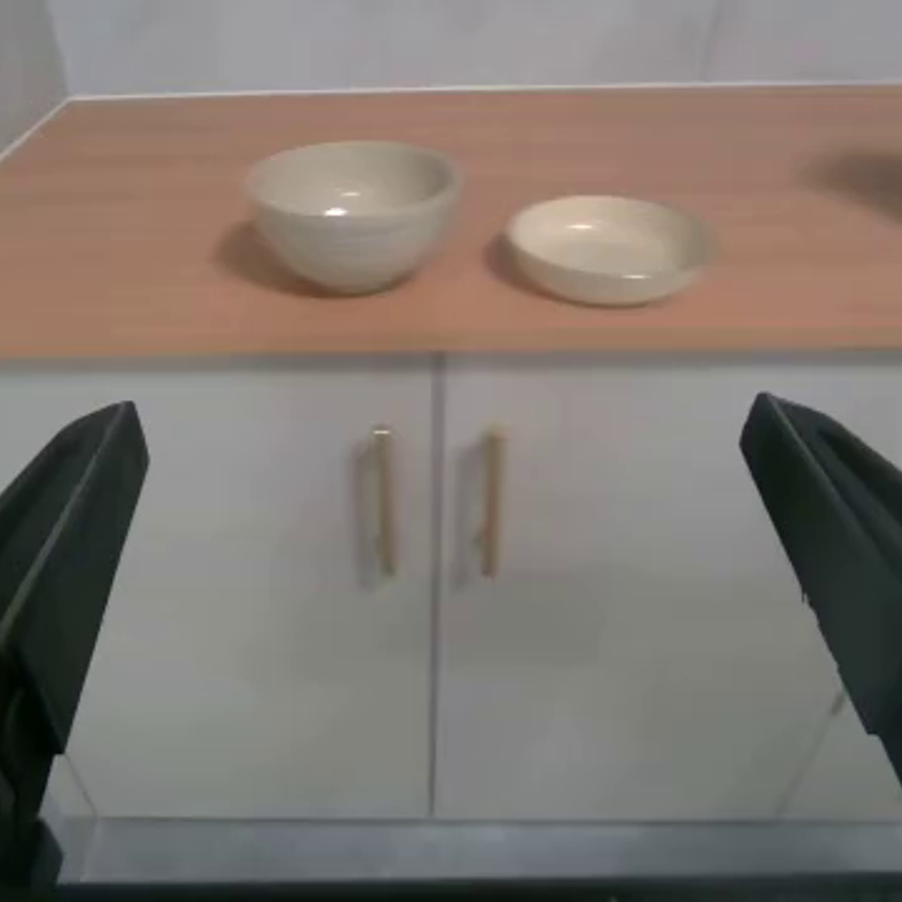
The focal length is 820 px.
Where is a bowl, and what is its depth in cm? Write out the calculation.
Location: (336, 236)
Edges: (257, 226), (452, 209)
Apparent size = sqrt((452 - 257)^2 + (226 - 209)^2) = 196 px
True size: about 12.4 cm
Depth = focal length * true size / apparent size = 820 * 12.4 / 196 = 51.9 cm
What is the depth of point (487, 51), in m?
0.936
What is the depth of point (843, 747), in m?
0.859
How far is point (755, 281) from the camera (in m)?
0.578
